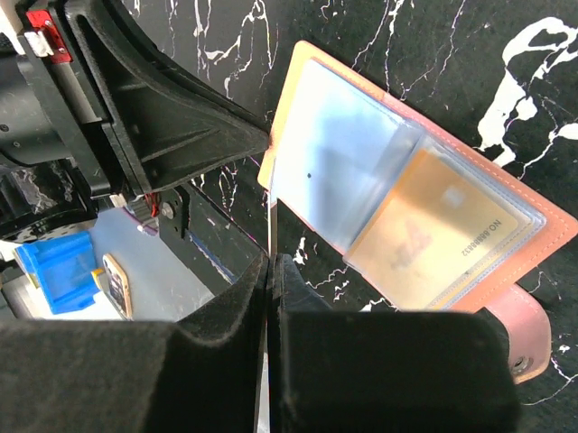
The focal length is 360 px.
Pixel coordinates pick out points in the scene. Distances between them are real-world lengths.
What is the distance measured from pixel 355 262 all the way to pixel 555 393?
11.9 centimetres

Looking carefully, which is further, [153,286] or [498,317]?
[153,286]

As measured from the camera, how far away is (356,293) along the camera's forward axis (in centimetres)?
24.6

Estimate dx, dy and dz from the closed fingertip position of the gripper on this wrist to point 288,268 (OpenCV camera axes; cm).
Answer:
(0.8, 0.0, -2.8)

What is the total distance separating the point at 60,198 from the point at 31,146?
0.574ft

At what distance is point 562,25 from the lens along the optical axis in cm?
12.3

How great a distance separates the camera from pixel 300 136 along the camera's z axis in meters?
0.214

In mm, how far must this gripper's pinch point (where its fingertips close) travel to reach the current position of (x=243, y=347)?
75

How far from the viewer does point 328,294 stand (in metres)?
0.268

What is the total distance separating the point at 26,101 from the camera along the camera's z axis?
165mm

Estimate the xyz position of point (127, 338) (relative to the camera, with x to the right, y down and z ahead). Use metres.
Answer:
(-0.015, 0.011, 0.032)

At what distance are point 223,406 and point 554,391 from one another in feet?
0.621

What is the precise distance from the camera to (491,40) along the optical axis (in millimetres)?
138

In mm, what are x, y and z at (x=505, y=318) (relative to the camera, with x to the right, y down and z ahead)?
(107, 49, 175)

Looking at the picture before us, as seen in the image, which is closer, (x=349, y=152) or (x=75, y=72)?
(x=75, y=72)

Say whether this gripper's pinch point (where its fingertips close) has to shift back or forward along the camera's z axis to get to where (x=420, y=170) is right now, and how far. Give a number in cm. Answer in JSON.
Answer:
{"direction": "forward", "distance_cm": 2.2}

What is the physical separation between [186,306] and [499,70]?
456 mm

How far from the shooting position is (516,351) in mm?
32

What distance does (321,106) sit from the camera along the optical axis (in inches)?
7.67

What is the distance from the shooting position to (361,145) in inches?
7.39

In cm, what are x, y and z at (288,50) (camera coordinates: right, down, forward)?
(-0.1, -9.9, 20.7)

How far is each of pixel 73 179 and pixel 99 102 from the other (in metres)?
0.229

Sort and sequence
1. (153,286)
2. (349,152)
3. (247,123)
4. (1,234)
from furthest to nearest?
(153,286) > (1,234) > (247,123) > (349,152)

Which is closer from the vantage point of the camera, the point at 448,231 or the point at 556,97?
the point at 556,97

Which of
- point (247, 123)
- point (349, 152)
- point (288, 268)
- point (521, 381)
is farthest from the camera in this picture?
point (247, 123)

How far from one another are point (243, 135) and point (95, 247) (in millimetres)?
657

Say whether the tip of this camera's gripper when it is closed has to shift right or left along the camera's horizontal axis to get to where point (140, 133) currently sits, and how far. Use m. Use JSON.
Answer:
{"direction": "left", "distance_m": 0.075}
